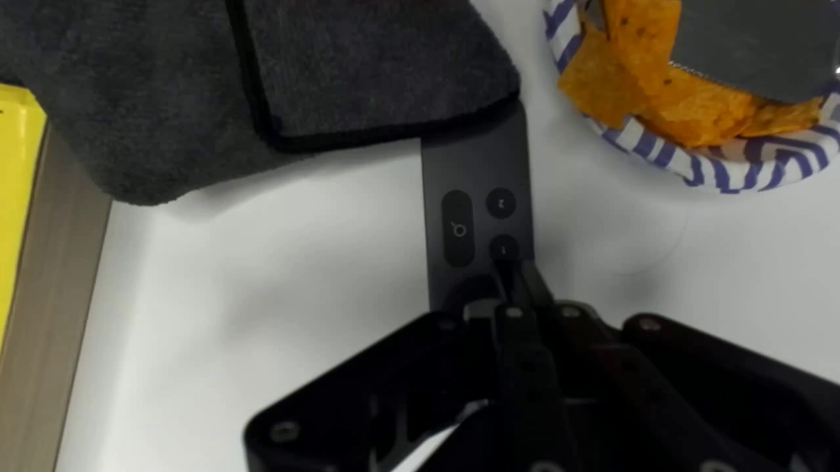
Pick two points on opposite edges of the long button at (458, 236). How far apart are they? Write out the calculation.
Real size ~ 3.2 cm
Endpoints: (455, 190), (460, 266)
Size in the image = sqrt((460 - 455)**2 + (266 - 190)**2) = 76 px
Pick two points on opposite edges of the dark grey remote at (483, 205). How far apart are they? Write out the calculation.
Real size ~ 4.5 cm
Endpoints: (425, 208), (531, 203)
Size in the image = sqrt((531 - 425)**2 + (208 - 203)**2) = 106 px
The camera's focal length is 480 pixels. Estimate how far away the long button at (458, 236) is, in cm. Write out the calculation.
Depth = focal length * real size / size in the image = 480 * 3.2 / 76 = 20.2 cm
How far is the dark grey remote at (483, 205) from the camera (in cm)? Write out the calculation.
Depth = focal length * real size / size in the image = 480 * 4.5 / 106 = 20.4 cm
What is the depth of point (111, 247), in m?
0.19
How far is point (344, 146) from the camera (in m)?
0.17
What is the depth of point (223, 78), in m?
0.16
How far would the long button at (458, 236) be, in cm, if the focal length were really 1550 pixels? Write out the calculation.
Depth = focal length * real size / size in the image = 1550 * 3.2 / 76 = 65.3 cm
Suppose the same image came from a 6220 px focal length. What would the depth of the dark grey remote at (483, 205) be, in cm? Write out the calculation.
Depth = focal length * real size / size in the image = 6220 * 4.5 / 106 = 264.1 cm
